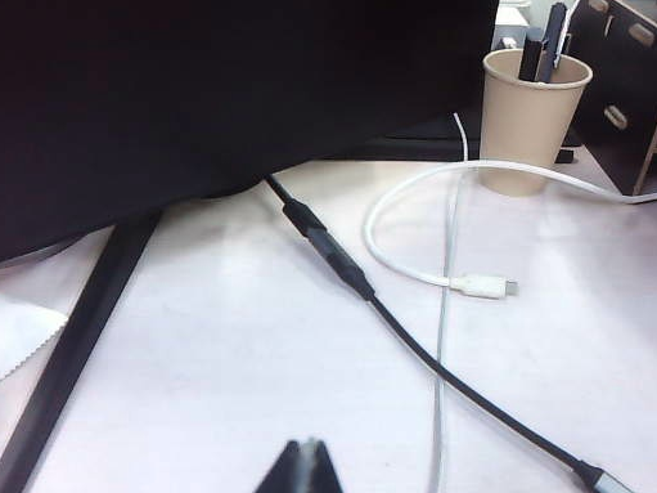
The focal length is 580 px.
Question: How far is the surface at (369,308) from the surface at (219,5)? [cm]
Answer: About 17.9 cm, straight-line.

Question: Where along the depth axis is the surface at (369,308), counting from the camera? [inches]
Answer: 13.2 in or so.

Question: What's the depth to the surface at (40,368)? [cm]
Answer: Somewhere near 29.9 cm.

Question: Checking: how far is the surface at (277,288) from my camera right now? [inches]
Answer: 13.7 in from the camera.

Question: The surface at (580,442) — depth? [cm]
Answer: Estimated at 26.4 cm.

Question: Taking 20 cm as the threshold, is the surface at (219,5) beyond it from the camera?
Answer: yes

